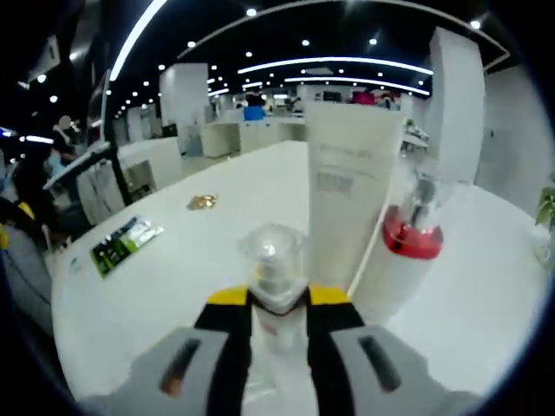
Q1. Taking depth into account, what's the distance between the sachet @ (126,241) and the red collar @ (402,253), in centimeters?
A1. About 40.4 cm

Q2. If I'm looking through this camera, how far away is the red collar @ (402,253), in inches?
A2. About 2.9 in

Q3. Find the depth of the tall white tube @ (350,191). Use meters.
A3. About 0.090 m

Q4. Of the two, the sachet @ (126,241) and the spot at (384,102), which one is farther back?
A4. The spot at (384,102)

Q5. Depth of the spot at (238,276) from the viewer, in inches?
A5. About 8.4 in

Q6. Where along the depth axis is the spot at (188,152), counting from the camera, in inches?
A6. About 152.5 in

